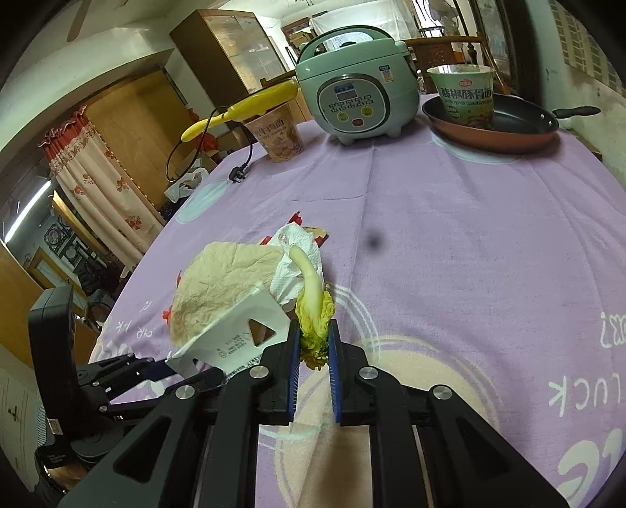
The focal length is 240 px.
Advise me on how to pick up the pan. Grip it firmly by its black handle.
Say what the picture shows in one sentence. A black two-jawed gripper reaches toward scraps on a table covered with a purple cloth, with kitchen items further back.
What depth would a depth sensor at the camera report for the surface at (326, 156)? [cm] 39.9
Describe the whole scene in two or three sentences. A table with a purple cloth stands in a home interior, holding a light green rice cooker, a pan, paper cups and some scraps. Two black gripper jaws reach in from the bottom, near a pale green and yellow piece of vegetable. Behind the table are a wooden cabinet and a floral curtain in a doorway.
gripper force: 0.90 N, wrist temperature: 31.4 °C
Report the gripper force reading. 0.90 N
